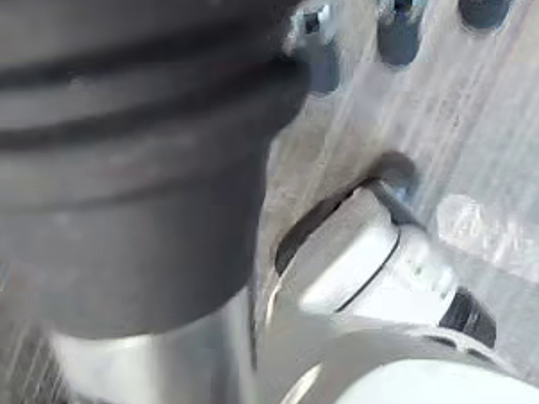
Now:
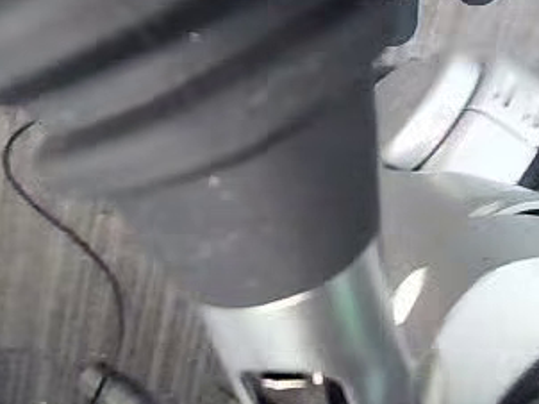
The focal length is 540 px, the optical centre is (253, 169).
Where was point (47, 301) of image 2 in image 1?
[21, 329]
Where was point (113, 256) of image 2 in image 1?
hidden
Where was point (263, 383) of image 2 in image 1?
on the gripper
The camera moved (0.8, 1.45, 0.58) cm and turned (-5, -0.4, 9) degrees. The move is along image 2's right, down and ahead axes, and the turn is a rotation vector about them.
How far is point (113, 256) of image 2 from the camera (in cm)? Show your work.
Same point in image 1: hidden, so can't triangulate
Depth ≈ 61.4 cm
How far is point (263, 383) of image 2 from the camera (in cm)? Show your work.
Same point in image 1: it moves with the camera, so can't triangulate
Depth ≈ 6.9 cm
